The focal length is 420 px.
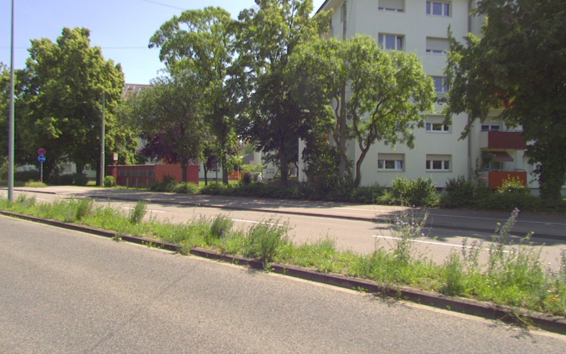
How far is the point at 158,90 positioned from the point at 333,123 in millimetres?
15448

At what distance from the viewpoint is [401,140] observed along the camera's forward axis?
93.0 feet

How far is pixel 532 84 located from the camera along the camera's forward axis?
48.2ft

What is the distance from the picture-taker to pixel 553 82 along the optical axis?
14259 millimetres

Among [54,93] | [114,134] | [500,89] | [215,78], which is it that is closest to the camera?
[500,89]

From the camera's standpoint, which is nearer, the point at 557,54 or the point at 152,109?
the point at 557,54

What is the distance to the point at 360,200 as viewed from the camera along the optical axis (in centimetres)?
1978

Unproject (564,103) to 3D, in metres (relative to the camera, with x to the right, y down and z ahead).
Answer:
(9.59, -2.44, 14.23)

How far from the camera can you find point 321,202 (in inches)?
786

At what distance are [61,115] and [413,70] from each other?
1472 inches

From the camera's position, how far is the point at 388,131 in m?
23.9

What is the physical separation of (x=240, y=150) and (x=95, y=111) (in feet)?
65.6

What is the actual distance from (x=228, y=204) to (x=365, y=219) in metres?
7.15

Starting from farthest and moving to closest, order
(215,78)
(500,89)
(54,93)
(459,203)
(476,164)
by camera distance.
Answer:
(54,93) → (476,164) → (215,78) → (459,203) → (500,89)

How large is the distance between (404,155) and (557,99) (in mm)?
14299

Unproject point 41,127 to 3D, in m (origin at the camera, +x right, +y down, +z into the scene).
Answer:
(-25.58, -5.13, 43.61)

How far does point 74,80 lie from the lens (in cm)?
4685

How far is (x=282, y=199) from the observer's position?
21734 mm

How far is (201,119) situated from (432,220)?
2210 centimetres

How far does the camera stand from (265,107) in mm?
22158

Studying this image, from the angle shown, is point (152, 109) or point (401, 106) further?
point (152, 109)

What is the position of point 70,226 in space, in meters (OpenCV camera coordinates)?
(-5.28, 1.18, 10.31)

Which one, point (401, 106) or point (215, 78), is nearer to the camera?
point (401, 106)
